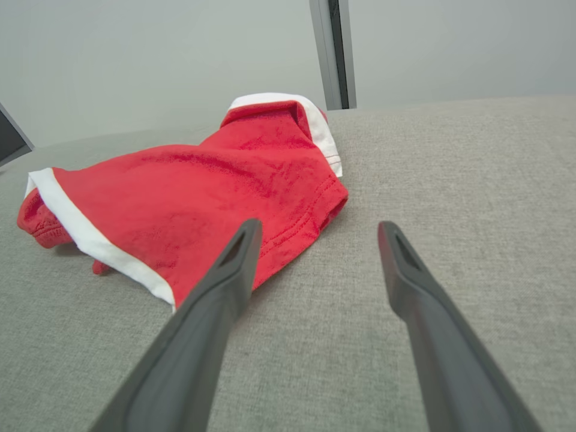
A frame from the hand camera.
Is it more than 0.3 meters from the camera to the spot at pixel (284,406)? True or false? false
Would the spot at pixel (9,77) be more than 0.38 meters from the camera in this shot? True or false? true
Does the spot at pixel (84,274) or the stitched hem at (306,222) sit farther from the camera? spot at pixel (84,274)
